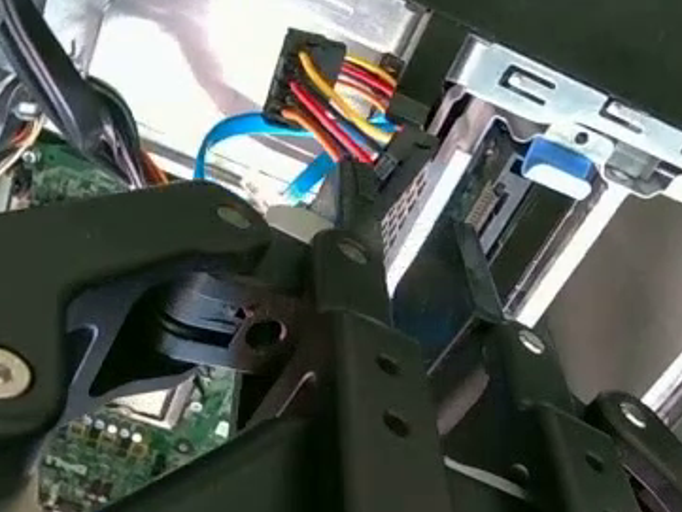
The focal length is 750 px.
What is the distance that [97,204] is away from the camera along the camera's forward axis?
0.101 meters

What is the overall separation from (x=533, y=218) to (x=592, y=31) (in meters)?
0.058

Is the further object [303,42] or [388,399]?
[303,42]

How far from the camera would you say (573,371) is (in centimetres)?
30.1

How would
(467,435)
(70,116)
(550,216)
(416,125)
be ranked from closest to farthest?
1. (467,435)
2. (416,125)
3. (550,216)
4. (70,116)

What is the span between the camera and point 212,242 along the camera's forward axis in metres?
0.108

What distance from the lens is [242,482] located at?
0.248ft

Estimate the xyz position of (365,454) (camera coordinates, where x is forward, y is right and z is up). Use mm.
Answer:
(77, 3, -20)

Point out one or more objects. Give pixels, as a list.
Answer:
- black power connector [380, 157]

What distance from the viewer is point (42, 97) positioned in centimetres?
23.1

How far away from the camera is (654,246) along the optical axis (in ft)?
0.896

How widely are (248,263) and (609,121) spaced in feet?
0.313

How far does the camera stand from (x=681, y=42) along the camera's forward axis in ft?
0.500

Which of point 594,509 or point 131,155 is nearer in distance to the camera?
point 594,509

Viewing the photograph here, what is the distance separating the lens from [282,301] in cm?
11.7

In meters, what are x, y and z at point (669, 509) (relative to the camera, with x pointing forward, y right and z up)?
(0.105, 0.047, -0.036)

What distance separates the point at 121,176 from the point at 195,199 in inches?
7.28

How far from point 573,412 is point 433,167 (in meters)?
0.110
